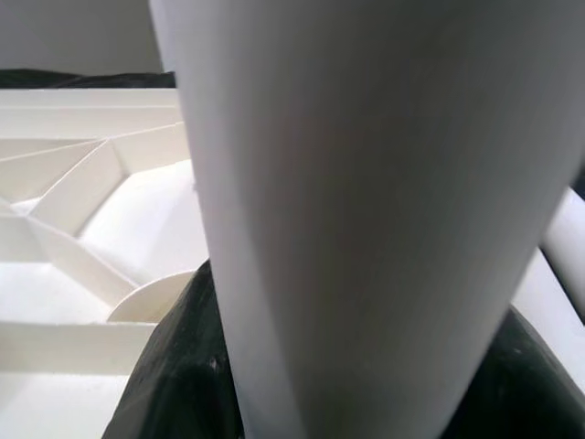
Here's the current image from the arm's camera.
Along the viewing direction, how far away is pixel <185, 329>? roughly 6.1 centimeters
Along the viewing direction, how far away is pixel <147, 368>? roughly 5.8 centimeters
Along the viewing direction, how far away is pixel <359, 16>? roughly 3.9 centimeters
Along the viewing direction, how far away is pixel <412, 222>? roughly 4.8 centimeters
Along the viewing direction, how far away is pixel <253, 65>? roughly 4.4 centimeters
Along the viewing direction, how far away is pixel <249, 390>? roughly 6.0 centimeters
